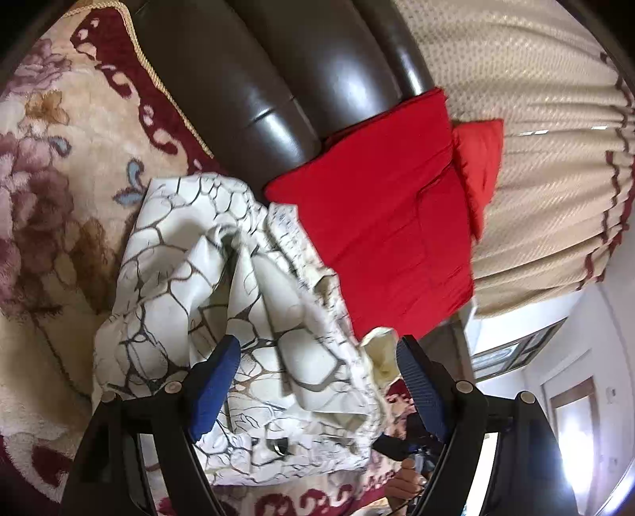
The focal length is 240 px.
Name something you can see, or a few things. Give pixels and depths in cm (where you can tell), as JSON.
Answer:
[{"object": "dark leather headboard", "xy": [310, 79], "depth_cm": 31.9}, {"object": "flat-folded red cloth", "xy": [377, 218]}, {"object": "white crackle-print garment", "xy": [238, 298]}, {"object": "floral blanket", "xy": [60, 199]}]

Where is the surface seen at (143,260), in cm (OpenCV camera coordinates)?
(-10.9, -0.7, 12.4)

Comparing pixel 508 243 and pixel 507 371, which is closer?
pixel 508 243

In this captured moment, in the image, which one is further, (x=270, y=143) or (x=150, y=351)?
(x=270, y=143)

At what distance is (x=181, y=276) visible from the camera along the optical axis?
4.37 inches

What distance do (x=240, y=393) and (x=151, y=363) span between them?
0.058 meters

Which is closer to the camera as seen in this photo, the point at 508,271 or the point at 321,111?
the point at 321,111

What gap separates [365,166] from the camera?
1.410ft

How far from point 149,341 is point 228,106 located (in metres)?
0.335

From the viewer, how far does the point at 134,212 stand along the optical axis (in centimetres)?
14.8

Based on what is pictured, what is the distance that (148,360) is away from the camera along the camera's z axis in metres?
0.092

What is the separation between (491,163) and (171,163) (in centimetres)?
83.5

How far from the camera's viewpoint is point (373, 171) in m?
0.441

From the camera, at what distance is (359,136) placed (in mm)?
396

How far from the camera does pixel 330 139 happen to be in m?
0.390

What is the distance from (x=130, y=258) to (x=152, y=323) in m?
0.055

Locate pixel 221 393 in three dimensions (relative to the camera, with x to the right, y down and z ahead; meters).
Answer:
(-0.037, 0.046, 0.079)

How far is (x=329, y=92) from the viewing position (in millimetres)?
341
